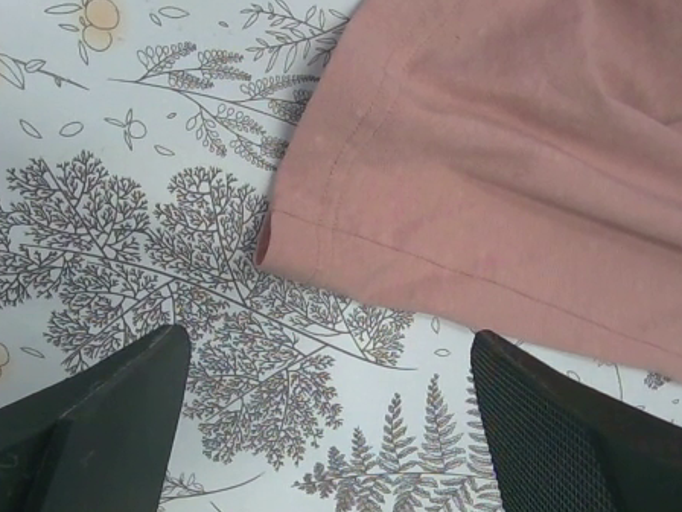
measured depth of point [293, 299] (mm): 219
depth to point [35, 256] (mm): 191
Euclidean distance point [35, 256] to point [67, 169] (mm): 30
